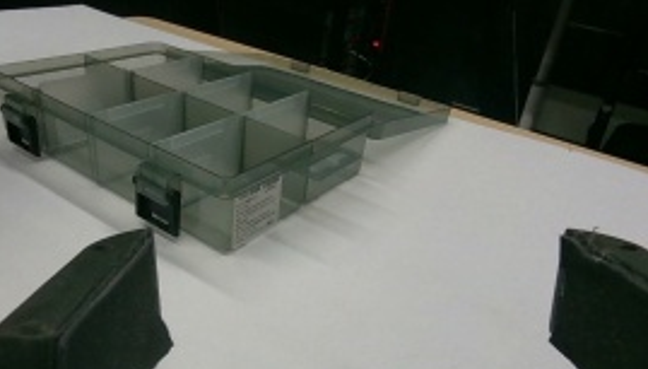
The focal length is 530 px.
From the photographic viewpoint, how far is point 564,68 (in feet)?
5.149

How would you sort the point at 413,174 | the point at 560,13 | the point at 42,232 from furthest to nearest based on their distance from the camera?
the point at 560,13 → the point at 413,174 → the point at 42,232

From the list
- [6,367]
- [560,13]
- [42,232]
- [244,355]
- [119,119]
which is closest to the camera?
[6,367]

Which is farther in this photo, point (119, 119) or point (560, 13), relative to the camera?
point (560, 13)

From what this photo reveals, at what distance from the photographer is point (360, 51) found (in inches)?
76.44

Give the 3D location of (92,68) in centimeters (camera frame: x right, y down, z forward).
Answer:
(-15.3, -7.6, 34.9)

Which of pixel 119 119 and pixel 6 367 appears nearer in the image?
pixel 6 367

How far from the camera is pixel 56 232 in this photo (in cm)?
24.6

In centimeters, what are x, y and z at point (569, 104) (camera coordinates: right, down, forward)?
(73.0, -23.4, 159.3)

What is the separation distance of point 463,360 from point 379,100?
11.70 inches

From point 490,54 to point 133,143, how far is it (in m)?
1.691

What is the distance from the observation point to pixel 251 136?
0.290 m

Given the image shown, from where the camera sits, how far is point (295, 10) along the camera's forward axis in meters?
1.898

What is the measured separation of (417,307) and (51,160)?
228mm

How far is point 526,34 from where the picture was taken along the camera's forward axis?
169.4 centimetres

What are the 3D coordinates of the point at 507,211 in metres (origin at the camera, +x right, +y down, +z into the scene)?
(0.111, 0.016, 0.320)

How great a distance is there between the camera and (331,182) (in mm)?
310

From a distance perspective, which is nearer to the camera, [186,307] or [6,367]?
[6,367]

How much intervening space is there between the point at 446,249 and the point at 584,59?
1.488 meters

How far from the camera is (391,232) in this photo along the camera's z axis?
11.10 inches

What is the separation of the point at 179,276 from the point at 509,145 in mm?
286

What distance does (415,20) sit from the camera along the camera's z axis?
72.21 inches

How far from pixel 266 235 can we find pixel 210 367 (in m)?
0.092
